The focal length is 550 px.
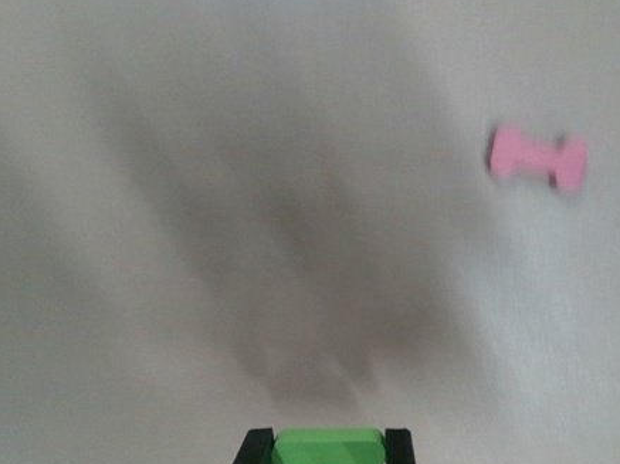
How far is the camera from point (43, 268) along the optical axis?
0.731 ft

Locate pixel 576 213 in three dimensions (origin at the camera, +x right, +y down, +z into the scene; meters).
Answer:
(0.096, -0.007, 0.189)

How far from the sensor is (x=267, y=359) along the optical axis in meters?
0.210

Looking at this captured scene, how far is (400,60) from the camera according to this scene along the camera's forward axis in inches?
7.78

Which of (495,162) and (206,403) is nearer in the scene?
(495,162)

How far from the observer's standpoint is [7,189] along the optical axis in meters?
0.224

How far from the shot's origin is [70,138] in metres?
0.219

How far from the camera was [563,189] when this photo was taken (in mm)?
189

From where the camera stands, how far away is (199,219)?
21.2 centimetres

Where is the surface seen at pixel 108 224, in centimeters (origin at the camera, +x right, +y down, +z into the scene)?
(-7.6, -0.2, 21.8)

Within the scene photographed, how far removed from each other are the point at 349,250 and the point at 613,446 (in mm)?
123

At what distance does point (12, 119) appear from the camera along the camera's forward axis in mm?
222

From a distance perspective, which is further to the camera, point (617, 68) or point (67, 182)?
point (67, 182)

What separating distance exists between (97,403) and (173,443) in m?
0.034

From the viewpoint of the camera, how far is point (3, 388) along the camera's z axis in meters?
0.228

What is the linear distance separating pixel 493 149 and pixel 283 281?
0.298 ft

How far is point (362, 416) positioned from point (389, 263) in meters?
0.059

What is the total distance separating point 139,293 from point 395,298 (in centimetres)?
9.8

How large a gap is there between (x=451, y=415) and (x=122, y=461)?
13.1 centimetres

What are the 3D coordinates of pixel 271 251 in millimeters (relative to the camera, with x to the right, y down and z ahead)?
(-14, 8, 208)
